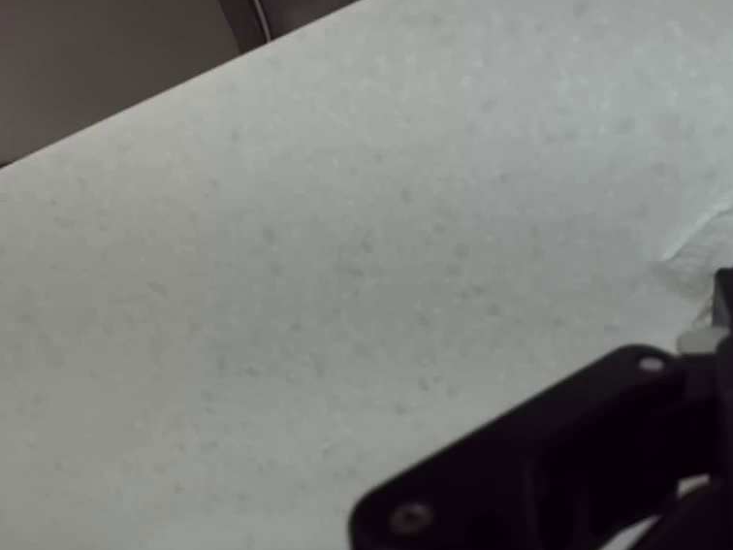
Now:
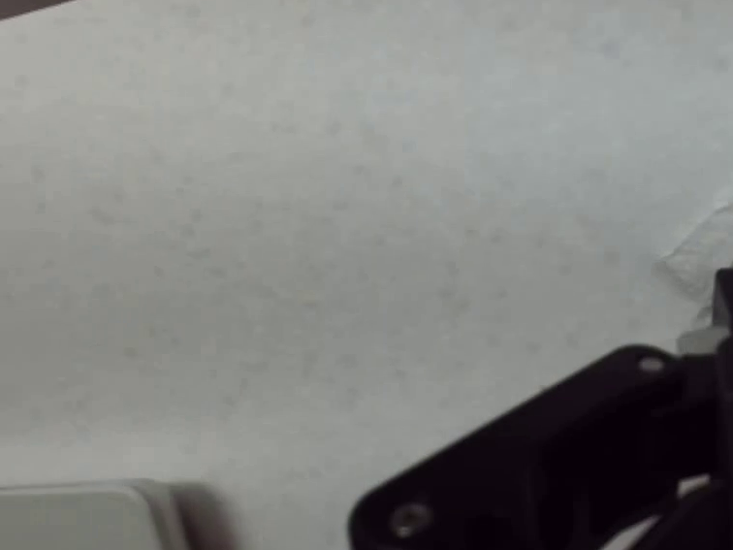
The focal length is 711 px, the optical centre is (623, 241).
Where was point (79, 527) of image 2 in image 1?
out of view
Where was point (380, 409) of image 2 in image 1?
hidden
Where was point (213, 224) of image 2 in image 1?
[483, 257]
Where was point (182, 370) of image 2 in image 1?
[464, 418]
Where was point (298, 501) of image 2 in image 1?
hidden
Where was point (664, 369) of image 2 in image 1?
on the gripper
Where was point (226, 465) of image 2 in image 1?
hidden
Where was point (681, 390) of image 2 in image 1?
on the gripper
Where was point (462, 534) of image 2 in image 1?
on the gripper
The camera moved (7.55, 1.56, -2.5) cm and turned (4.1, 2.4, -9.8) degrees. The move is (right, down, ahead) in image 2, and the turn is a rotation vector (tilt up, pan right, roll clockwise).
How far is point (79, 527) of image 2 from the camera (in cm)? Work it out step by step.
Match in image 1: out of view, so can't triangulate
Depth by eye ≈ 21.8 cm
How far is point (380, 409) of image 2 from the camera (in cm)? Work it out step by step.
Match in image 1: hidden, so can't triangulate
Depth by eye ≈ 21.1 cm
